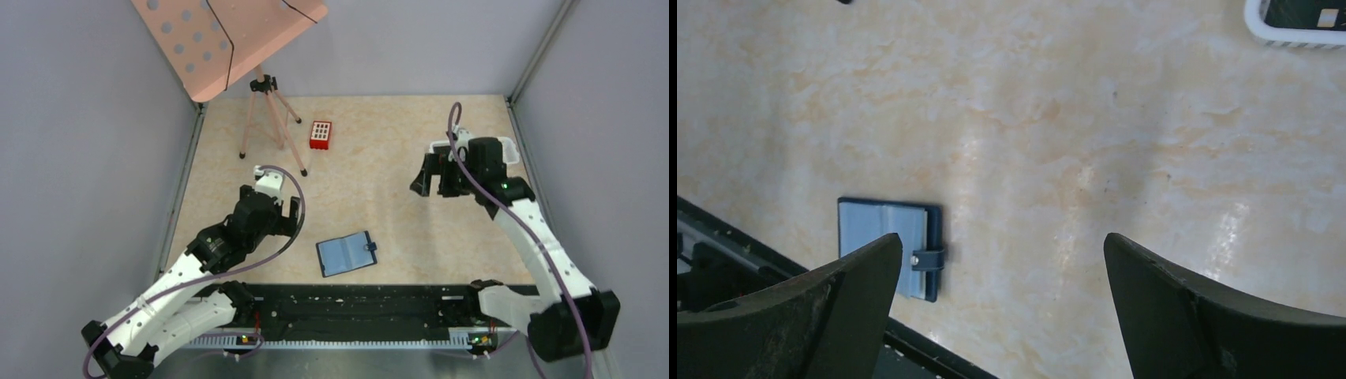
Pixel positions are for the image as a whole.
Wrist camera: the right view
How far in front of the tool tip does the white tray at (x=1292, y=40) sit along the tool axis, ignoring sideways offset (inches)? That'd be 5.3 inches.
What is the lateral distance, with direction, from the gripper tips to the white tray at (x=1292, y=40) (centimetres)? 18.5 centimetres right.
